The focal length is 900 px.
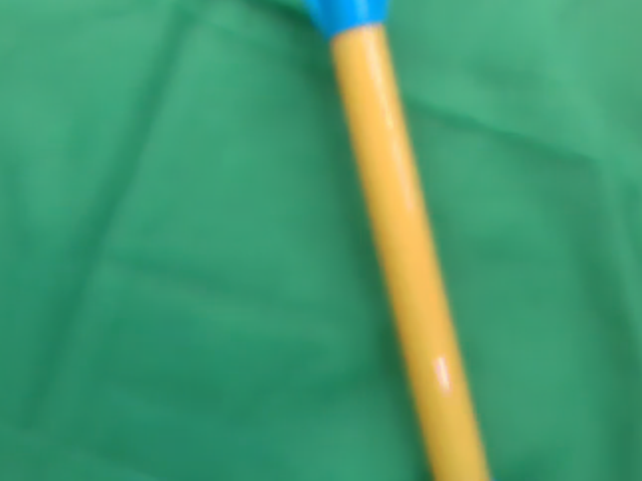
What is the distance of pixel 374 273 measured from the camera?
35.6 cm

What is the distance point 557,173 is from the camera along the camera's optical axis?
0.362 m

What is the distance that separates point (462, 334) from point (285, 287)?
0.071 meters

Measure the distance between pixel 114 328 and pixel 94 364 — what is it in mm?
16

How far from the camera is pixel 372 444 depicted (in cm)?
35.4

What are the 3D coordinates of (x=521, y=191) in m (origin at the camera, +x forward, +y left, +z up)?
(0.361, -0.078, 0.019)

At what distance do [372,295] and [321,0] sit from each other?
4.48 inches

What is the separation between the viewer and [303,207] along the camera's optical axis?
35.5cm

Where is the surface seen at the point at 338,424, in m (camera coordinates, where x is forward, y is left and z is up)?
(0.353, -0.007, -0.072)

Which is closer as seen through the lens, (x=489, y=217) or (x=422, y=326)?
(x=422, y=326)

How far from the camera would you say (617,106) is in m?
0.364

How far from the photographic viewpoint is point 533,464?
0.358 meters

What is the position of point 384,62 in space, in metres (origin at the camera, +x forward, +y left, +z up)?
(0.334, -0.023, 0.065)

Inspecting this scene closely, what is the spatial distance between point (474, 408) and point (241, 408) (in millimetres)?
91

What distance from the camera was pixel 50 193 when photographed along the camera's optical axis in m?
0.348

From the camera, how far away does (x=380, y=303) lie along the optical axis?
14.02 inches

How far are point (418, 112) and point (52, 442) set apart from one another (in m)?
0.194

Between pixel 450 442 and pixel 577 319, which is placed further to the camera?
pixel 577 319

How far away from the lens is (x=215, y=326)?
0.351 metres

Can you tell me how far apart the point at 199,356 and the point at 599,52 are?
0.195 m
